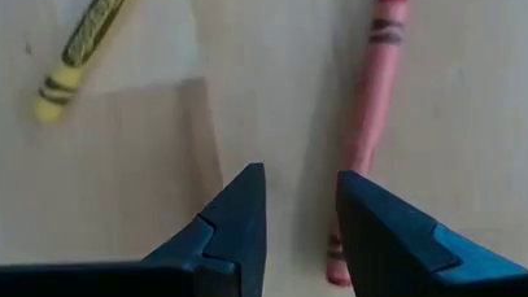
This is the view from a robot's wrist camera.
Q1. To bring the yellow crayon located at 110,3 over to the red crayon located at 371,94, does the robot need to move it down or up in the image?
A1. down

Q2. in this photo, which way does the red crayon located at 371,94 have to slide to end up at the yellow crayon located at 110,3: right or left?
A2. left

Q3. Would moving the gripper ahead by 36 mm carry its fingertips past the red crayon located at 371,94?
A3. yes

